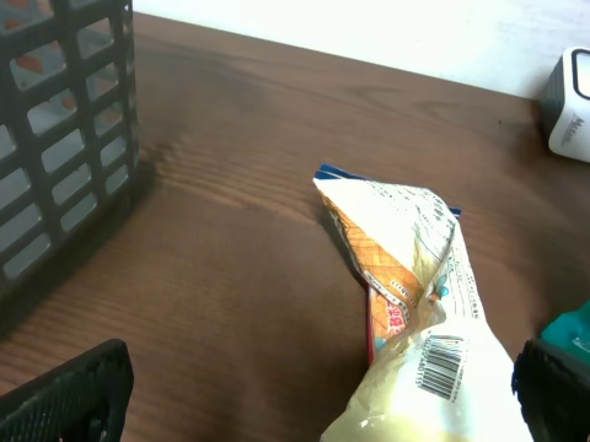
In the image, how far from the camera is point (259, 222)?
31.6cm

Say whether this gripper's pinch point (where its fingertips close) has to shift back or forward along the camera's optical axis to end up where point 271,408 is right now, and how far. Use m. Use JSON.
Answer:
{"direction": "forward", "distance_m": 0.124}

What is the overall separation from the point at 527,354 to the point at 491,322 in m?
0.213

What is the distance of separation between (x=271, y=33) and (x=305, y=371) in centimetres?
48.0

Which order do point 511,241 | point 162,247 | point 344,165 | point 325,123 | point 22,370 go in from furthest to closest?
point 325,123 > point 344,165 > point 511,241 > point 162,247 > point 22,370

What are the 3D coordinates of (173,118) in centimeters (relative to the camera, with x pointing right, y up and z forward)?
(-11.9, 10.1, 40.2)

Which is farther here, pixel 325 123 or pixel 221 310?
pixel 325 123

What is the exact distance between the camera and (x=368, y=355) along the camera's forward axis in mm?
247

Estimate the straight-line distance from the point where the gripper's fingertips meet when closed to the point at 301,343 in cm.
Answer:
15.9

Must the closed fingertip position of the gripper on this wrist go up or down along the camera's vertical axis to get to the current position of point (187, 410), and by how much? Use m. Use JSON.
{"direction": "down", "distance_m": 0.067}

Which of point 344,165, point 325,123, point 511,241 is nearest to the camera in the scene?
point 511,241

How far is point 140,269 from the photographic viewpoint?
0.275 m

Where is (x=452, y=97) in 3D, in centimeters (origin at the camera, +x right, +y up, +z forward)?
(20.6, 16.1, 50.8)

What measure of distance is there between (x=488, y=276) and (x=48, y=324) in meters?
0.303

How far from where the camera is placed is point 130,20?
0.223 metres

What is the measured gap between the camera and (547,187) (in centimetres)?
39.5

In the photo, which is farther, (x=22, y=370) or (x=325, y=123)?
(x=325, y=123)

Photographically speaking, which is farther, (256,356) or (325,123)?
(325,123)

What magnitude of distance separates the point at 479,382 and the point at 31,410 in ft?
0.485

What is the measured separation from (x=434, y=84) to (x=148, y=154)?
0.383 metres

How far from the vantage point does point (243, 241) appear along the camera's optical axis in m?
0.301

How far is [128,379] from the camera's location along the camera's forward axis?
9.9 cm

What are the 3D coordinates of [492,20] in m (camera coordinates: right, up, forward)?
(0.249, 0.254, 0.487)

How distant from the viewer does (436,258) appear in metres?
0.206

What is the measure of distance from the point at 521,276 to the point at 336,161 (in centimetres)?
19.0

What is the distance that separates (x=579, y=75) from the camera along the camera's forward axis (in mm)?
423

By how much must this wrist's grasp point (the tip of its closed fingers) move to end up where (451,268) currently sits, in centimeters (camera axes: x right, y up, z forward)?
(6.8, 1.2, 8.8)
